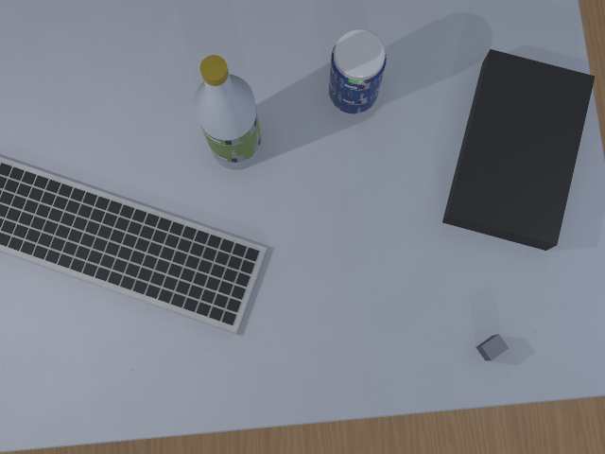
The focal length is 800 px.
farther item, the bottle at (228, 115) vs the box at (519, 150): The box.
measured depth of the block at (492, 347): 108 cm.
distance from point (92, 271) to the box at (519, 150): 62 cm.
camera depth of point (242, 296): 112 cm.
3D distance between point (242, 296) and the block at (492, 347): 35 cm.
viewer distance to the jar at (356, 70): 104 cm.
